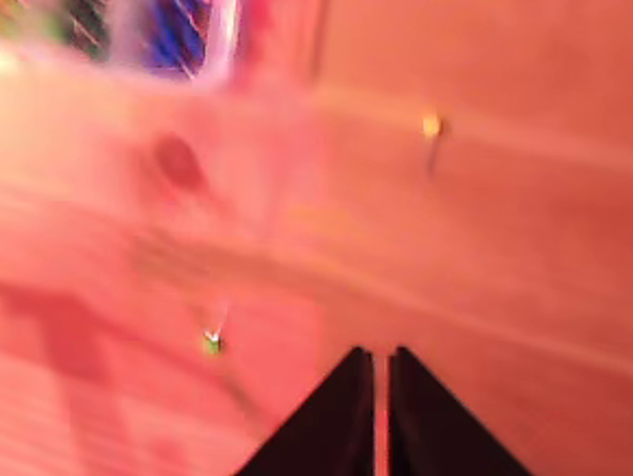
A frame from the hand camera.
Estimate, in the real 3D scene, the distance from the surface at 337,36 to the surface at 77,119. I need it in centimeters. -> 7.4 centimeters
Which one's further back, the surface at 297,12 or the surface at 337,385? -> the surface at 297,12
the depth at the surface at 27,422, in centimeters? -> 27.8 centimeters
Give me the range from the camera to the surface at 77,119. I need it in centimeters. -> 25.8 centimeters
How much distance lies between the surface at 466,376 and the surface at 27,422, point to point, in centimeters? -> 12.4 centimeters
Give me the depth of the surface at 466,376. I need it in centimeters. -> 23.1 centimeters
